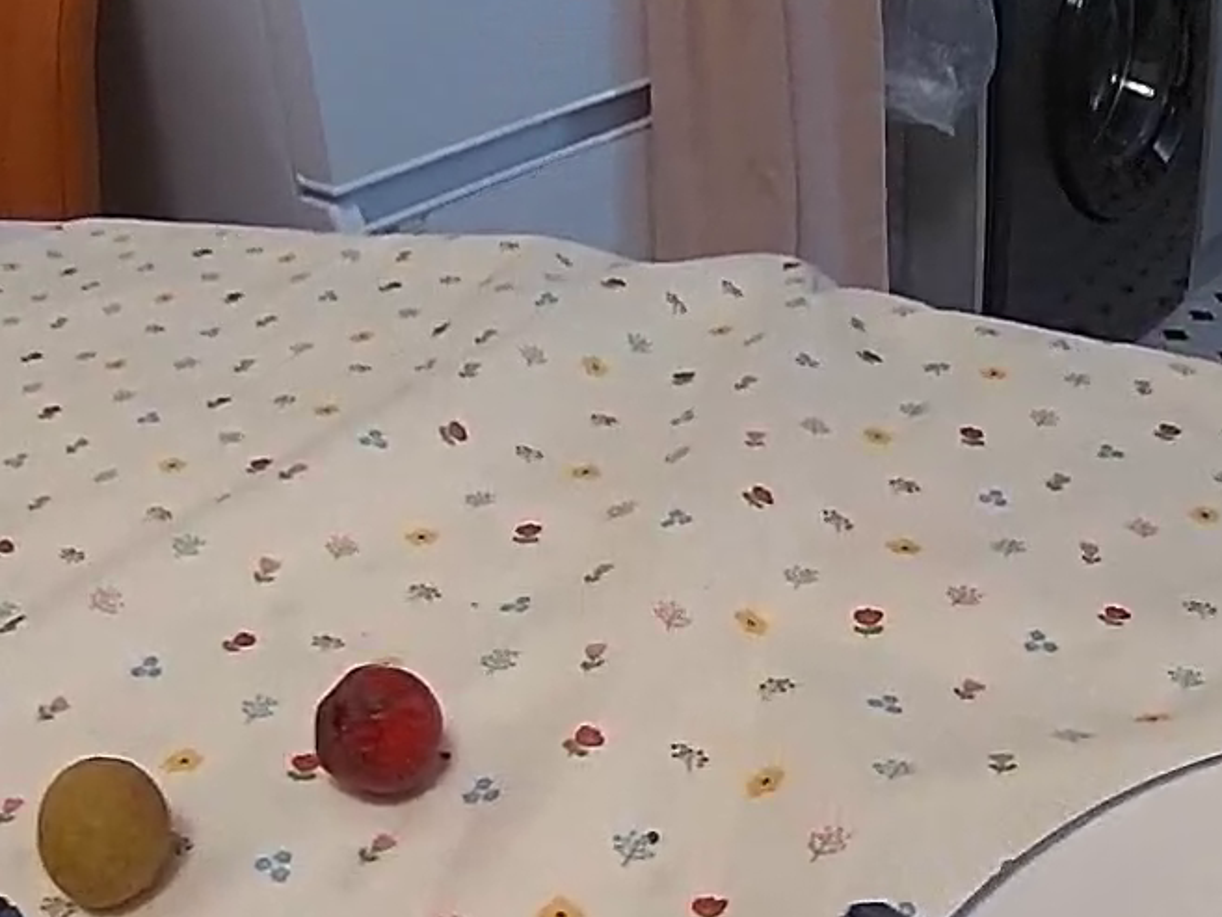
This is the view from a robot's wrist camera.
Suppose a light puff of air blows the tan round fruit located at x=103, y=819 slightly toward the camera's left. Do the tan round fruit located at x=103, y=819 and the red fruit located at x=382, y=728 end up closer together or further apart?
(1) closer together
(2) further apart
(2)
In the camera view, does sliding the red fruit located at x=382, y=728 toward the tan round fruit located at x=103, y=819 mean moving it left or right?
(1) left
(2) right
(1)
